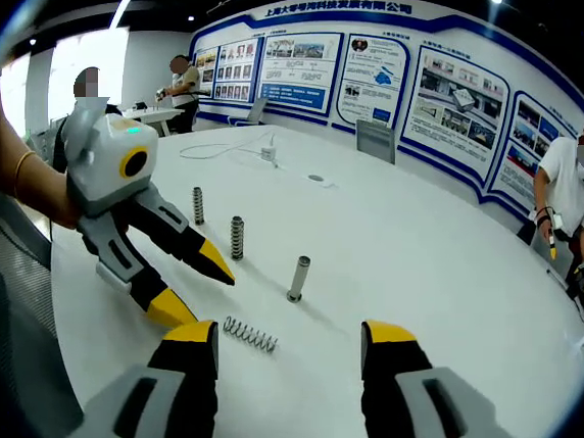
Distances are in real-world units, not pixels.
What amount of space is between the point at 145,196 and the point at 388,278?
31.5 cm

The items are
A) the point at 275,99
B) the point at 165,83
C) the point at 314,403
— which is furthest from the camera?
the point at 165,83

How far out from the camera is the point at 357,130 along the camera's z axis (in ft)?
4.339

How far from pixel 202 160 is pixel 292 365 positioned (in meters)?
0.558

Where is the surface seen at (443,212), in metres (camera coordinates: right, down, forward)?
(0.477, -0.021, 0.554)

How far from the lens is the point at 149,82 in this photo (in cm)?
302.8

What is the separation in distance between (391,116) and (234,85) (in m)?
2.510

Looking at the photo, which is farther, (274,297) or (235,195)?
(235,195)

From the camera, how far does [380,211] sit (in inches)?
18.05

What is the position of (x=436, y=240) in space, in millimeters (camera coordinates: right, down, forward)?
(319, 46, 395)

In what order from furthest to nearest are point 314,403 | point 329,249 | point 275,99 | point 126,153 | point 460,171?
point 275,99 > point 460,171 > point 329,249 > point 314,403 > point 126,153

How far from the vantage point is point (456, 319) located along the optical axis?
216mm

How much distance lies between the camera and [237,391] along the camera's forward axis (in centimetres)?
12.9

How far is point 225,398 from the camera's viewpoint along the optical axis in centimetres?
12.1

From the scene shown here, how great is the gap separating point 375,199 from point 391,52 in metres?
2.040

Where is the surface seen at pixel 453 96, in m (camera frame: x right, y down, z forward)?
(1.490, -1.138, 1.308)

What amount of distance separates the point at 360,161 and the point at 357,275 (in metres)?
0.678

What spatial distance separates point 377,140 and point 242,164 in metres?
1.254

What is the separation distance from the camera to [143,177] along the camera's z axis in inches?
5.83

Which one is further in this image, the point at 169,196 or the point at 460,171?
the point at 460,171

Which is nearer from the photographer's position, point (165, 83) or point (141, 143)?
point (141, 143)

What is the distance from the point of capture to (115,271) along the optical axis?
0.110 metres

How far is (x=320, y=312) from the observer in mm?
216
